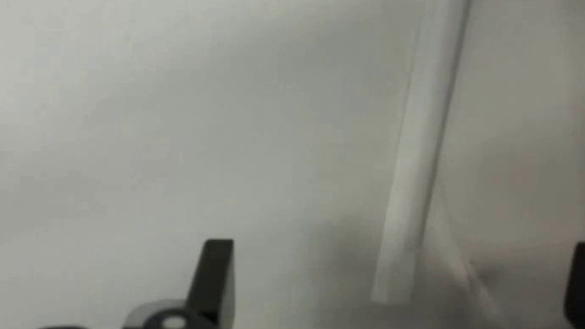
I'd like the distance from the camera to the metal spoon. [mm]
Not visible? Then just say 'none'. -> none
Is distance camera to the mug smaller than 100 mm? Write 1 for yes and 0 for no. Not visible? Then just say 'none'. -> none
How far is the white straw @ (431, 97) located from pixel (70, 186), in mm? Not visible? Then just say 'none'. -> 115 mm
